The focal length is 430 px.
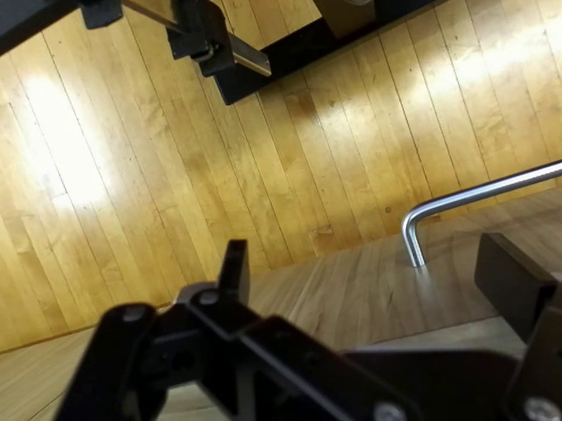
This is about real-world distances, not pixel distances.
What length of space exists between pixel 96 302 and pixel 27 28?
1.134 metres

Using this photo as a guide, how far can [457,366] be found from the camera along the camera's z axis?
0.303ft

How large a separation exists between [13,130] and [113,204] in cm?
37.7

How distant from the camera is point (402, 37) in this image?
884 millimetres

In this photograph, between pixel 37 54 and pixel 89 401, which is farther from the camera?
pixel 37 54

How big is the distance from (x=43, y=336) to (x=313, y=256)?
879 mm

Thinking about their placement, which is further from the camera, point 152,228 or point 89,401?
point 152,228

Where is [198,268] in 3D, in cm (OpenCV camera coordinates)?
(-21.1, 14.8, 110.2)

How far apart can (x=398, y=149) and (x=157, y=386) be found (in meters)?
0.874

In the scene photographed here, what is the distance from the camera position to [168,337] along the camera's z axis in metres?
0.111

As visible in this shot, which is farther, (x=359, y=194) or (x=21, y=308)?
(x=21, y=308)

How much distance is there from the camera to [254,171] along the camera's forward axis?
1017 millimetres

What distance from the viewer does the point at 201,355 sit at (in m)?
0.117

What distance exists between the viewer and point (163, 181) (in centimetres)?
109.3

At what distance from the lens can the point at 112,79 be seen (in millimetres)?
1103

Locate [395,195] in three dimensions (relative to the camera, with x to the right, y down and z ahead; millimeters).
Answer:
(250, -33, 938)

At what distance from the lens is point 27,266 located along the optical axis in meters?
1.272
